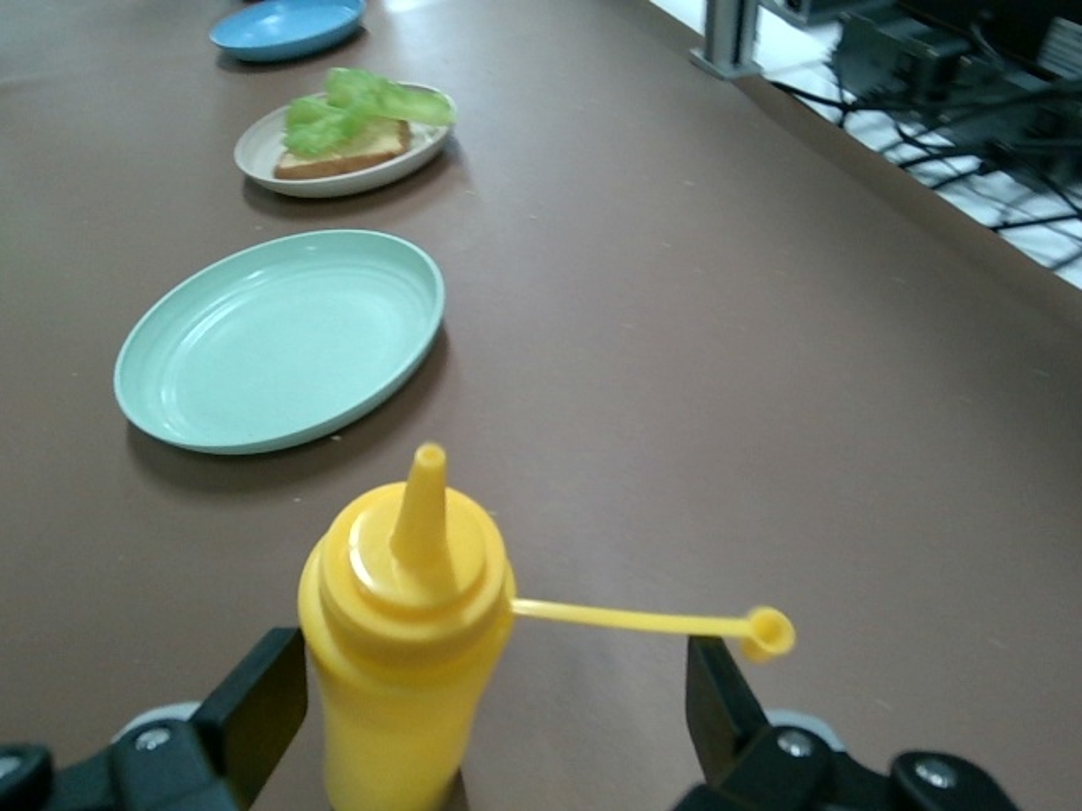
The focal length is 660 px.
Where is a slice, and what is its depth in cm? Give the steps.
Position in the image: (381, 142)
Edge pixels: (277, 178), (407, 130)
Apparent size = √((407 − 277)² + (178 − 130)²) = 139 px
Real size ≈ 11.9 cm
Depth = focal length × real size / apparent size = 660 × 11.9 / 139 = 56.5 cm
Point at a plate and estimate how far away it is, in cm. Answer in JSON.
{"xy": [288, 338], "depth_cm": 41.7}
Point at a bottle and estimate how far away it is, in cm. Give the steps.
Position in the image: (408, 582)
Edge pixels: (303, 627), (511, 627)
Apparent size = 511 − 303 = 208 px
Real size ≈ 4.7 cm
Depth = focal length × real size / apparent size = 660 × 4.7 / 208 = 14.9 cm
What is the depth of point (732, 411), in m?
0.345
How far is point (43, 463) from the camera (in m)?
0.372
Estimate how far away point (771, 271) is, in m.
0.423
